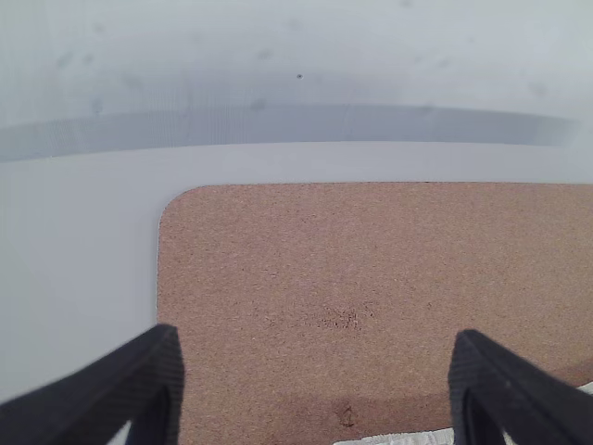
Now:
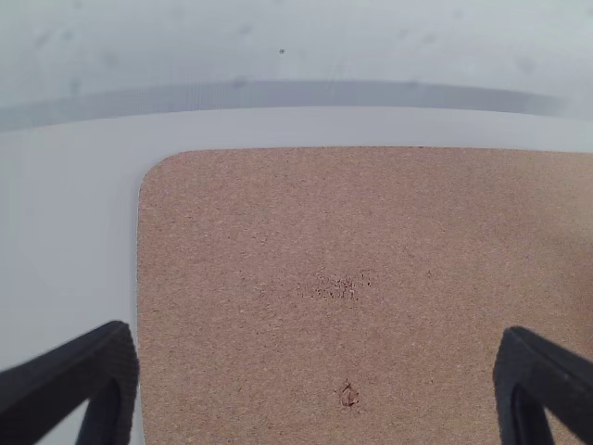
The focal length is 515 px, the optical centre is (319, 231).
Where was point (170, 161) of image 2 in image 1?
[188, 195]
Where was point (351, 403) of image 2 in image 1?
[351, 424]
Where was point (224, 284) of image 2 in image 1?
[238, 313]
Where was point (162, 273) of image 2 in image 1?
[181, 302]
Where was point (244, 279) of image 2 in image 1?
[256, 309]
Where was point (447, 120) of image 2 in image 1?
[453, 154]
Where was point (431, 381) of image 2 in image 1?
[426, 406]
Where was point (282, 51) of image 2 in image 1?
[299, 76]
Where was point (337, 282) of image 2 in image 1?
[342, 313]
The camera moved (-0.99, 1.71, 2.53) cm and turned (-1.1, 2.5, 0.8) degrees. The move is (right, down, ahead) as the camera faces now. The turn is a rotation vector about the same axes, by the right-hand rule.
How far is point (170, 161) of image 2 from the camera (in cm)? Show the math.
Same point in image 1: (188, 195)
Lens distortion: too large to triangulate
Depth by eye ≈ 35.5 cm
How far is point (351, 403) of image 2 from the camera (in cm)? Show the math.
Same point in image 1: (351, 424)
Lens distortion: too large to triangulate
Depth by eye ≈ 28.1 cm
